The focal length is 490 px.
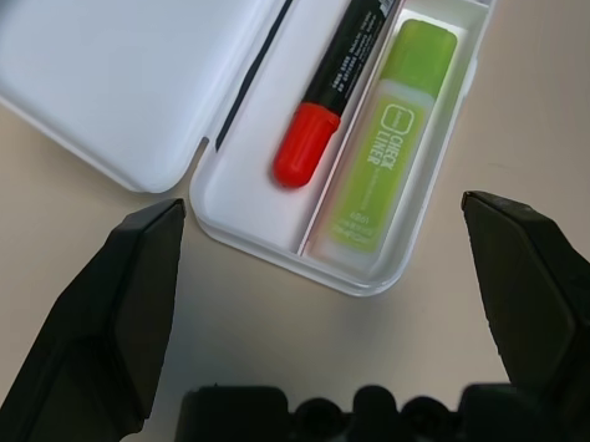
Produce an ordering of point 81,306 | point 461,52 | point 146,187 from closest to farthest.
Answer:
point 81,306, point 146,187, point 461,52

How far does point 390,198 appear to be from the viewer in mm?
188

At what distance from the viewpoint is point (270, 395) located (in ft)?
0.208

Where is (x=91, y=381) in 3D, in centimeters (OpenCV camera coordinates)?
(-3.3, 2.6, 8.1)

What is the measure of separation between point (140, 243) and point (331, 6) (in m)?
0.164

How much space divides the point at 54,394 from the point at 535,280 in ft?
0.265

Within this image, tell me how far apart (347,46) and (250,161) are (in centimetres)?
6.2

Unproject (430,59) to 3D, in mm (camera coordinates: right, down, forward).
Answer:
(57, -68, 203)

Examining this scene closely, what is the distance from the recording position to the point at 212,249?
18.7 cm

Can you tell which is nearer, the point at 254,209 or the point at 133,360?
the point at 133,360

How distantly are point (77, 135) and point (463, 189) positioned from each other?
14.6 centimetres

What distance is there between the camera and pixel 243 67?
20.0cm

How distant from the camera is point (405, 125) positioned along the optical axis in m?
0.194

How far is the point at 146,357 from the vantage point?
93mm

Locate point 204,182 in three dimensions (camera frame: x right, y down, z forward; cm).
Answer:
(-3.5, -1.5, 18.9)

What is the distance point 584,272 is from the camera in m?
0.084

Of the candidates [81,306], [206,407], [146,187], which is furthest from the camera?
[146,187]

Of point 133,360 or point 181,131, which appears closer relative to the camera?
point 133,360

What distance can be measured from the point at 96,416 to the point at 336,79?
15.3cm

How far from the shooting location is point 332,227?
0.185 m

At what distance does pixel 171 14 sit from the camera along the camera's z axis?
16.8 cm

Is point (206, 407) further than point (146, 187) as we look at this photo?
No

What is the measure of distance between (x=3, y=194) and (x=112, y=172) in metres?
0.056
